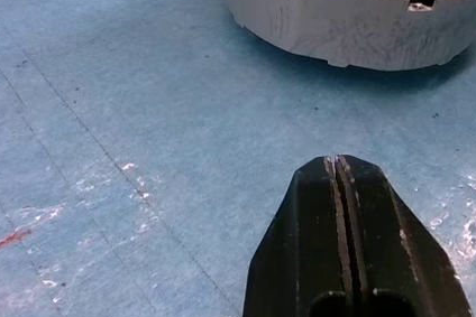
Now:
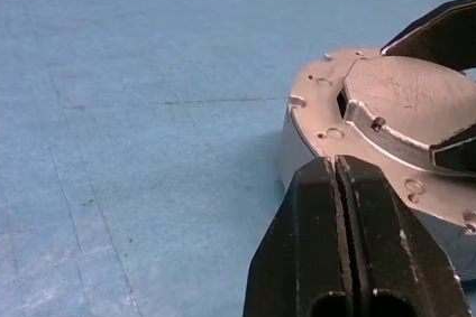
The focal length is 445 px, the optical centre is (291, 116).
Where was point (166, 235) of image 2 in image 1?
[114, 79]
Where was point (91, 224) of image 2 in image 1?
[31, 82]
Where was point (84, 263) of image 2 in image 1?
[32, 115]
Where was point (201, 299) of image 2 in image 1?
[162, 126]
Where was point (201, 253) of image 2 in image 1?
[154, 89]
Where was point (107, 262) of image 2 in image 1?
[56, 111]
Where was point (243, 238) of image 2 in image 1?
[195, 70]
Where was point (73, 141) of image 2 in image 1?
out of view
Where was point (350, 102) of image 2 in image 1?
moved
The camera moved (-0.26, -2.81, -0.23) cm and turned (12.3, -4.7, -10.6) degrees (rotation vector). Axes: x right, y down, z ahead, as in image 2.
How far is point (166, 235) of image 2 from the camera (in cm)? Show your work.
Match in image 1: (114, 79)
Lens distortion: small
Corrected for the turn = (114, 79) rotated by (-12.3, 4.7, 10.6) degrees = (156, 146)
Shift in y = 146 - 235 = -89 px
Pixels from centre = 146 - 116 = 30 px
Depth = (focal length × move down - pixels from centre × move ahead) / shift = (445 × (-2.81) - 30 × (-0.23)) / (-89) = (-1250.45 - (-6.9)) / (-89) = -1243.55 / (-89) = 14.0 cm
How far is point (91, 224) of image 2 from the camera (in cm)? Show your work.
Match in image 1: (31, 82)
Lens distortion: small
Corrected for the turn = (31, 82) rotated by (-12.3, 4.7, 10.6) degrees = (80, 135)
Shift in y = 135 - 224 = -89 px
Pixels from centre = 135 - 116 = 19 px
Depth = (focal length × move down - pixels from centre × move ahead) / shift = (445 × (-2.81) - 19 × (-0.23)) / (-89) = (-1250.45 - (-4.37)) / (-89) = -1246.08 / (-89) = 14.0 cm
